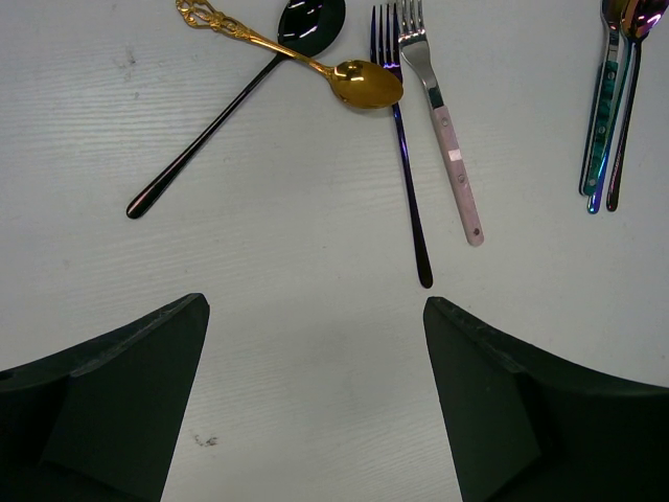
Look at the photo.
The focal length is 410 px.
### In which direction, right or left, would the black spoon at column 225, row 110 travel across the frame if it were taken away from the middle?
left

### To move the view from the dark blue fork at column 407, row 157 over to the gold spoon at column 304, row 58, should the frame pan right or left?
left

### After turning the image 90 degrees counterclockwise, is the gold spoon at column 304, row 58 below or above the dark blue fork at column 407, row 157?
below

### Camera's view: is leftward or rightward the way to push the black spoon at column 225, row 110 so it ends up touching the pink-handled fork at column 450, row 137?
rightward

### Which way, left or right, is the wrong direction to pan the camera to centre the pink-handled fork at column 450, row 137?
left

